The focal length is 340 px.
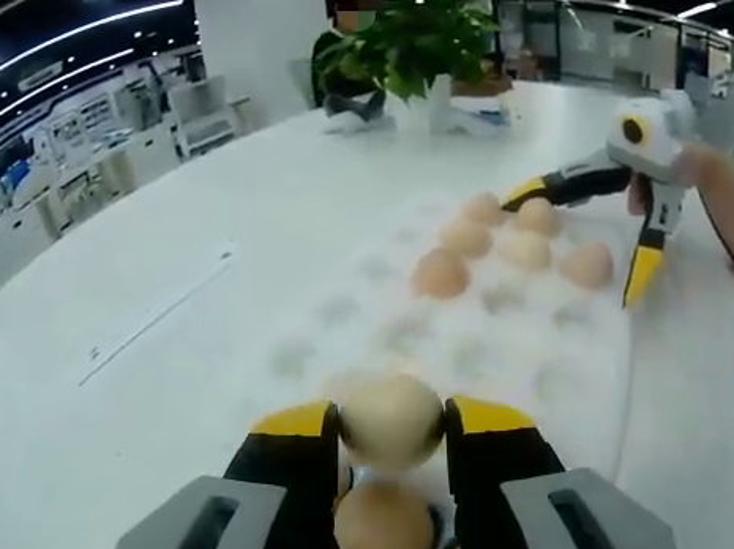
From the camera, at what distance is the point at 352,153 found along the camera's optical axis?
0.62 meters

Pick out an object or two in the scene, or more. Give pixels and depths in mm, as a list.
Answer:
- potted plant (411, 35): 501 mm
- pale egg (390, 406): 101 mm
- large white table (134, 272): 389 mm
- white foam egg tray (340, 319): 231 mm

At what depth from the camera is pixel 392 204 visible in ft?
1.39

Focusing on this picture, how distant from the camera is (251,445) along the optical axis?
0.259ft

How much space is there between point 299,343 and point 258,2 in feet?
11.45

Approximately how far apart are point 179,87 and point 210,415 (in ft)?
9.18

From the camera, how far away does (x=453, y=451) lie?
84 millimetres

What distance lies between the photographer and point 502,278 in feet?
0.77

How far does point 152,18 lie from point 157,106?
7.725 feet

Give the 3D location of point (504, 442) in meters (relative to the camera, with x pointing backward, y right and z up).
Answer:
(-0.077, 0.036, -0.046)

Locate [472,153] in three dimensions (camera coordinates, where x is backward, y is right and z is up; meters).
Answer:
(-0.544, 0.187, 0.212)

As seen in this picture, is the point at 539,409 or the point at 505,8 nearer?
the point at 539,409

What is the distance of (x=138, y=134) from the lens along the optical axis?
197.1 cm

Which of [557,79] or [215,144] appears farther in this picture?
[557,79]

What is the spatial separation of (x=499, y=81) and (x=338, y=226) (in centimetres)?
110.7

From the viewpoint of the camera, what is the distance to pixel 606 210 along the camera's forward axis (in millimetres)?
292

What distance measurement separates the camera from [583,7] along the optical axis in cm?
313.3

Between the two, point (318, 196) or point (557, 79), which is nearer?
point (318, 196)
